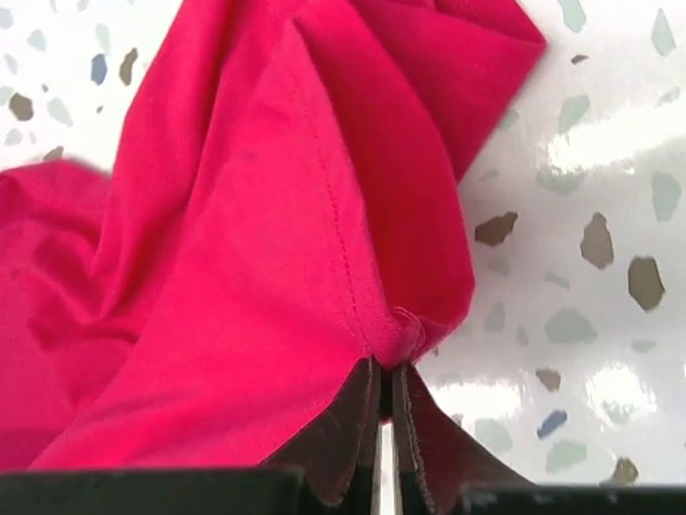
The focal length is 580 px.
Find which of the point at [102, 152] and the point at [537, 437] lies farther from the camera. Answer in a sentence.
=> The more distant is the point at [102, 152].
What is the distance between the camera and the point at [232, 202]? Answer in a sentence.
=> It's 10.0 inches away.
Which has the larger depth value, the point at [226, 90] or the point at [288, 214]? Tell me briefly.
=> Probably the point at [226, 90].
